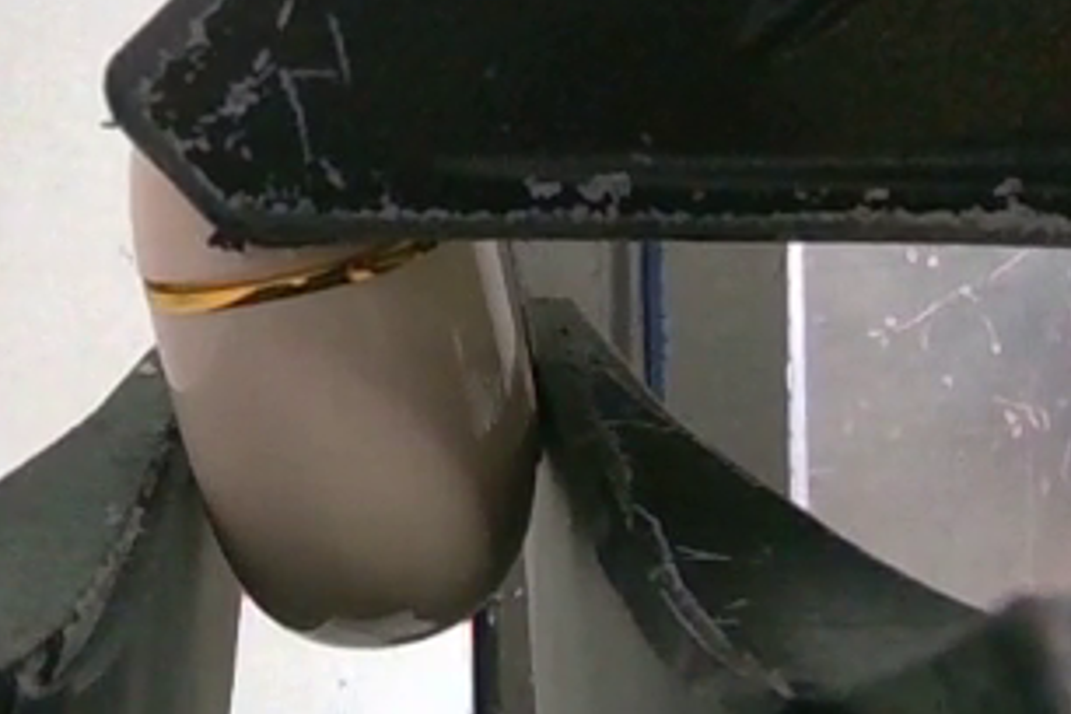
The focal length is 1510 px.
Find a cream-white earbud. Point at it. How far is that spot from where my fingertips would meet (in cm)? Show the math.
Where the fingertips would meet: at (393, 335), depth ≈ 14.9 cm
Cream-white earbud: at (341, 351), depth ≈ 9.5 cm
Forward = object depth - fingertip depth = 9.5 - 14.9 = -5.4 cm
Right of the fingertips ≈ -0.3 cm
Down from the fingertips ≈ -0.6 cm
Distance = √(forward² + right² + down²) = √((-5.4)² + (-0.3)² + (-0.6)²) = 5.4 cm
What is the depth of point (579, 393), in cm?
11.4
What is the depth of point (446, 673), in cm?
35.1
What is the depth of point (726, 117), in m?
0.081
